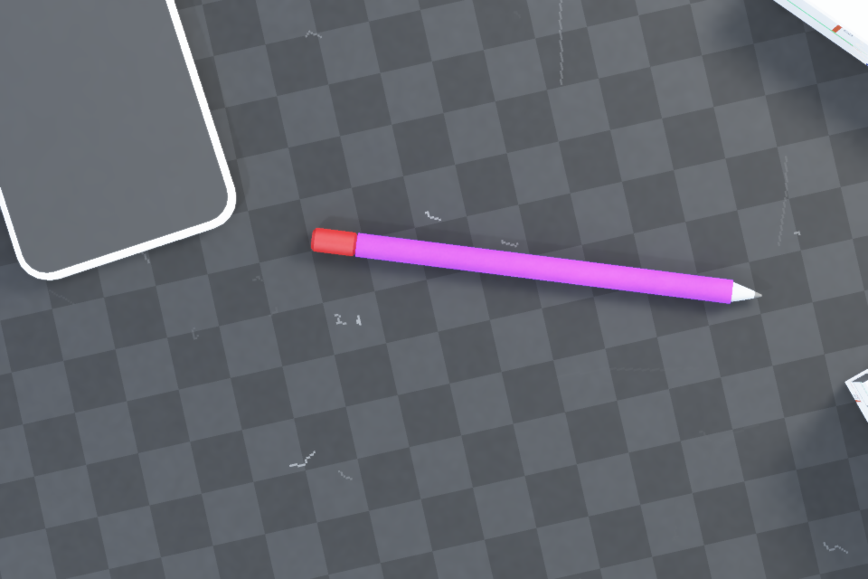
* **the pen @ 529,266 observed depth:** 78.3 cm.
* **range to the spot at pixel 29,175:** 78.4 cm.
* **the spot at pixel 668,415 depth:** 79.0 cm.
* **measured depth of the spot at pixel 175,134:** 78.4 cm.
